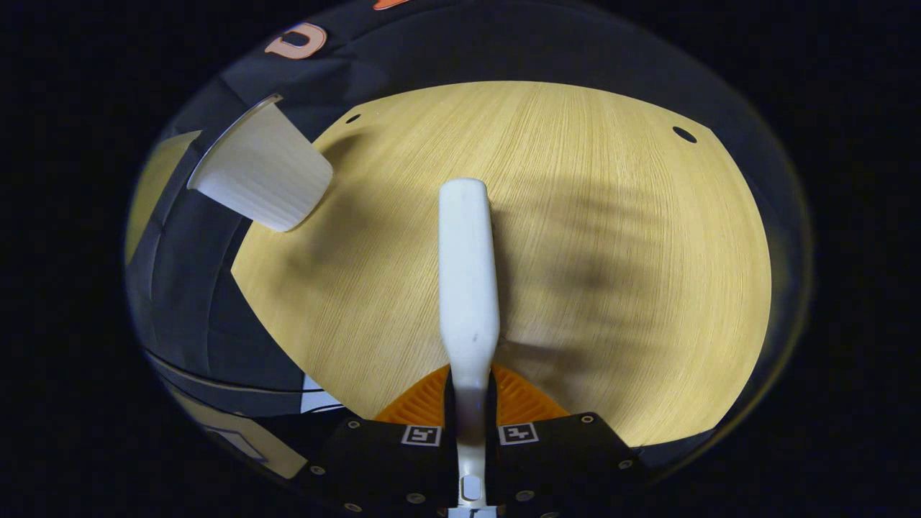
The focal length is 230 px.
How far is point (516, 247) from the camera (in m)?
0.170
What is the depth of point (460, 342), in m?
0.105
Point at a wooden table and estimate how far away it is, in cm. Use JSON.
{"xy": [575, 237], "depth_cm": 15.9}
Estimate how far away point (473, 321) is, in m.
0.107
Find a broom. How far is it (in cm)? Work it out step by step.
Location: (468, 266)
Edges: (444, 348), (496, 347)
Span in pixels = sqrt((496 - 444)**2 + (348 - 347)**2) = 52 px
Actual span ~ 2.5 cm
Distance = focal length * actual span / span in pixels = 230 * 2.5 / 52 = 11.1 cm
